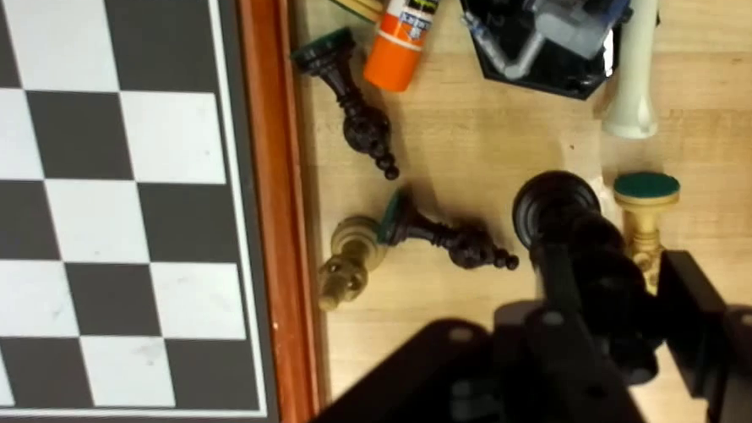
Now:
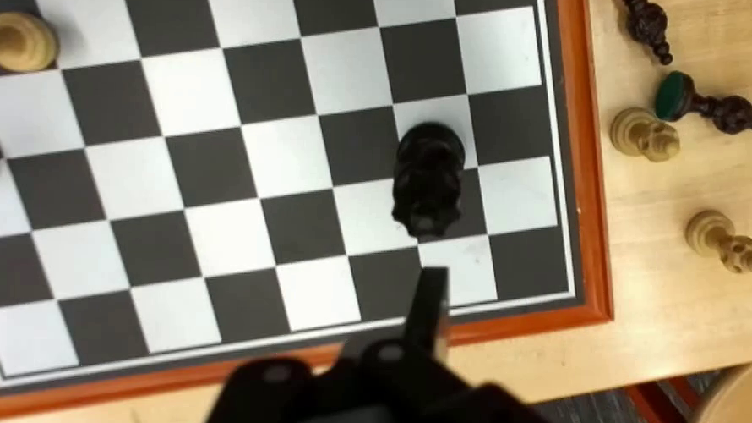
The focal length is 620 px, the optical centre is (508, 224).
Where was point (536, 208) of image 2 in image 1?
[221, 317]
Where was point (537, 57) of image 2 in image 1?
[220, 153]
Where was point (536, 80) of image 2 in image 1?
[218, 179]
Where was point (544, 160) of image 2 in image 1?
[230, 267]
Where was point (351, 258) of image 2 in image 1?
[1, 339]
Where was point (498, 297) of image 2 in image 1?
[176, 404]
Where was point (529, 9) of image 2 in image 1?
[210, 96]
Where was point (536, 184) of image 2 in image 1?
[221, 292]
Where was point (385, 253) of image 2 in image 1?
[41, 340]
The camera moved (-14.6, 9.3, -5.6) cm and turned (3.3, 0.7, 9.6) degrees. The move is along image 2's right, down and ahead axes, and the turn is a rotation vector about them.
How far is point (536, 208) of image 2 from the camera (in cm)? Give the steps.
Match in image 1: (221, 317)
Lens distortion: small
Corrected for the turn = (221, 317) rotated by (-3.3, -0.7, -9.6) degrees = (231, 403)
Disparity in x = 231 - 536 = -305 px
Pixels from centre = 231 - 508 = -277 px
Depth = (focal length * move right - pixels from centre * move ahead) / disparity = (620 * (-14.6) - (-277) * (-5.6)) / (-305) = (-9052 - 1551.2) / (-305) = -10603.2 / (-305) = 34.8 cm
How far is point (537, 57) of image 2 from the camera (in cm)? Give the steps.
Match in image 1: (220, 153)
Lens distortion: small
Corrected for the turn = (220, 153) rotated by (-3.3, -0.7, -9.6) degrees = (207, 238)
Disparity in x = 207 - 537 = -330 px
Pixels from centre = 207 - 508 = -301 px
Depth = (focal length * move right - pixels from centre * move ahead) / disparity = (620 * (-14.6) - (-301) * (-5.6)) / (-330) = (-9052 - 1685.6) / (-330) = -10737.6 / (-330) = 32.5 cm
